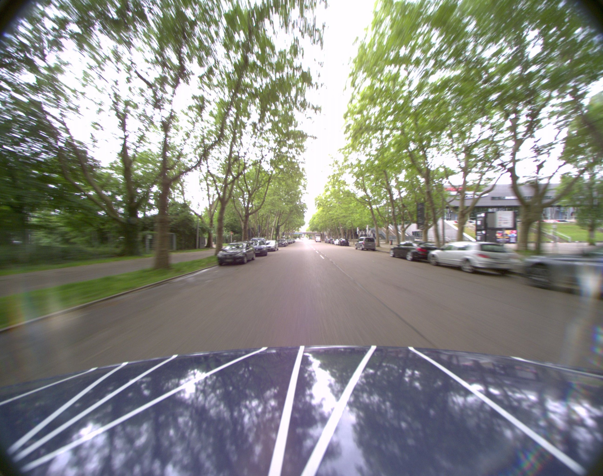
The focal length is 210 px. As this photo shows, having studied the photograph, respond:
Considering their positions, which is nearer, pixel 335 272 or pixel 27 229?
pixel 335 272

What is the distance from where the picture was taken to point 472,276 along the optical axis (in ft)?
29.7

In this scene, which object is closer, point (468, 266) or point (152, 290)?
point (152, 290)

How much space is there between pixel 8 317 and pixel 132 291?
99.7 inches

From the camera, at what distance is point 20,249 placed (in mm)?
13196

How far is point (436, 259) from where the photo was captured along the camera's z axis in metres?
12.0

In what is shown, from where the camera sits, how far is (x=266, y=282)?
812 centimetres

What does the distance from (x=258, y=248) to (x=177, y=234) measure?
48.1 ft

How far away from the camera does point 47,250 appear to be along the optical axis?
46.2 ft

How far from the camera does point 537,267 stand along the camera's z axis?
677 centimetres

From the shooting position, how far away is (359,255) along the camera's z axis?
19.1 meters

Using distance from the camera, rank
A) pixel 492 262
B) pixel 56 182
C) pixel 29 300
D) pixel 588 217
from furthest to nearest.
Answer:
pixel 588 217 → pixel 56 182 → pixel 492 262 → pixel 29 300

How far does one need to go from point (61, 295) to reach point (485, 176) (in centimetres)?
3701

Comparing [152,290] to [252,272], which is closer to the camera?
[152,290]

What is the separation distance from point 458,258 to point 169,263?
1419cm

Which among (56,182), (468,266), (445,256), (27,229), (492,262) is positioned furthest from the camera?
(56,182)

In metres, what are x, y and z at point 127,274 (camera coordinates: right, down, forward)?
(-8.37, 1.65, 10.14)

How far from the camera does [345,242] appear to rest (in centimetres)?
4232

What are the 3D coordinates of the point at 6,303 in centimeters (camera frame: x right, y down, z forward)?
(-806, 171, 576)

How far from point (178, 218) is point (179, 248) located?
371 centimetres

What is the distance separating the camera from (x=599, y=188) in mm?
28416

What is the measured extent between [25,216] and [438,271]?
26.9 metres

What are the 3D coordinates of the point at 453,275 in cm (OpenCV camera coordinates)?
(652, 151, 915)
